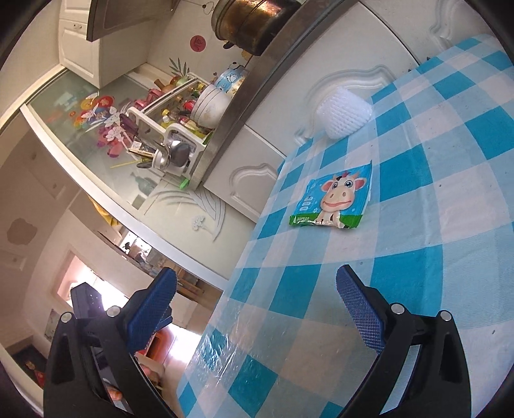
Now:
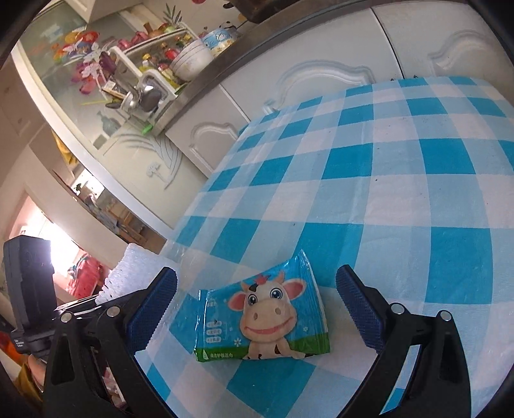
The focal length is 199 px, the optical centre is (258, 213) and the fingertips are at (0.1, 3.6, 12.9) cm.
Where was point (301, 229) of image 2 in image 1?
[371, 267]
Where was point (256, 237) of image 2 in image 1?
[320, 284]
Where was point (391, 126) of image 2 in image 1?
[431, 119]
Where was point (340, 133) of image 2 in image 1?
[383, 143]
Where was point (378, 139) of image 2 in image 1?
[425, 138]
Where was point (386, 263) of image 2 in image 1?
[478, 284]
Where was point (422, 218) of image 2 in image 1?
[502, 215]
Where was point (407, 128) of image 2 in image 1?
[448, 115]
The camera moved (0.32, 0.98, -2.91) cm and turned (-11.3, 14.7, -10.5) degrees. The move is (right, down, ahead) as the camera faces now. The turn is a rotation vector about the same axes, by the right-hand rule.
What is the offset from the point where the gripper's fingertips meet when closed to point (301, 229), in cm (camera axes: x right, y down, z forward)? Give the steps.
In image 1: (371, 267)
Lens distortion: too large to triangulate
Depth by eye: about 18.0 cm
Right of the camera = (x - centre x) * depth / focal length = (301 - 258) * 18.0 / 199 = 3.9 cm
Down from the camera = (y - centre y) * depth / focal length = (229 - 213) * 18.0 / 199 = 1.4 cm
From the fingertips = (right, down, depth) - fingertips = (3.9, 1.4, 18.0) - (0.1, 3.6, 12.9) = (3.8, -2.2, 5.1) cm
Between the fingers? no
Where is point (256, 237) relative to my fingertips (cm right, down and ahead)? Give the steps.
In image 1: (320, 284)
Lens distortion: small
Without the rotation = (320, 284) rotated by (11.3, -14.7, 10.5) degrees = (256, 245)
Disparity in y = 245 - 237 = 8 px, too small to triangulate
Depth by eye: about 20.9 cm
Right of the camera = (x - centre x) * depth / focal length = (256 - 258) * 20.9 / 199 = -0.2 cm
Down from the camera = (y - centre y) * depth / focal length = (237 - 213) * 20.9 / 199 = 2.5 cm
From the fingertips = (right, down, depth) - fingertips = (-0.2, 2.5, 20.9) - (0.1, 3.6, 12.9) = (-0.3, -1.1, 8.0) cm
Between the fingers? no
